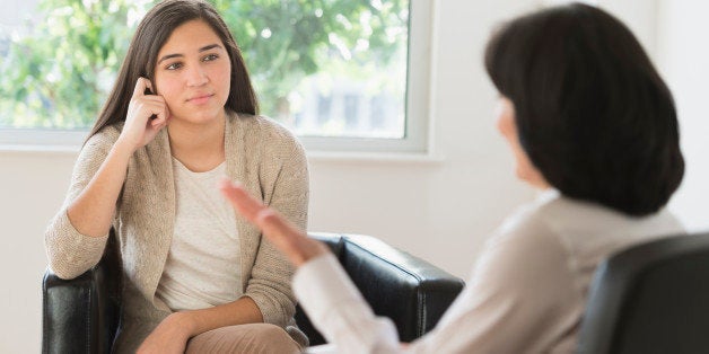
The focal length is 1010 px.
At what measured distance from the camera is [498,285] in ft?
3.60

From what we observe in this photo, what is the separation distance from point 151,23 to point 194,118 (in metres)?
0.25

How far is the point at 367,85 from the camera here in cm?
371

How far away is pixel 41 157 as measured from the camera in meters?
3.41

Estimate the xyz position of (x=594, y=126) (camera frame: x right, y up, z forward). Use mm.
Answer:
(262, 55, 1104)

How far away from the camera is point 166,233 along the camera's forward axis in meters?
2.35

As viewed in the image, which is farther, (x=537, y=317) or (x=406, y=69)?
(x=406, y=69)

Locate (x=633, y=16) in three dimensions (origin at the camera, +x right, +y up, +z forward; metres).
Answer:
(0.85, 0.49, 3.09)

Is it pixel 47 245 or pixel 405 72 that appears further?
pixel 405 72

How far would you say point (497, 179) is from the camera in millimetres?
3635

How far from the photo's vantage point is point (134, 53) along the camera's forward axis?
2.42 m

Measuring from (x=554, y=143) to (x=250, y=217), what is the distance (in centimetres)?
38

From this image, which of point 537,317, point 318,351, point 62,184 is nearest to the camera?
point 537,317

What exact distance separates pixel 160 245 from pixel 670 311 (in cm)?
155

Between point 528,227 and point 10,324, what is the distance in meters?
2.76

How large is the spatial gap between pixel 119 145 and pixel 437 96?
1545mm

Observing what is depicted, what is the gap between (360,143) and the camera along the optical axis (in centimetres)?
369

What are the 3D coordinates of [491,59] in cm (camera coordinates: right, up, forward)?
(16, 14, 120)

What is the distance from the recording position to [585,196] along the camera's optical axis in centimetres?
115

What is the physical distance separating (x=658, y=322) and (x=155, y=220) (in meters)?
1.56

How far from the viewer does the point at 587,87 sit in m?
1.10

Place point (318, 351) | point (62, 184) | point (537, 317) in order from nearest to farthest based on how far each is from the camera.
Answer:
point (537, 317)
point (318, 351)
point (62, 184)

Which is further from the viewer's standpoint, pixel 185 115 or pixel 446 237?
pixel 446 237
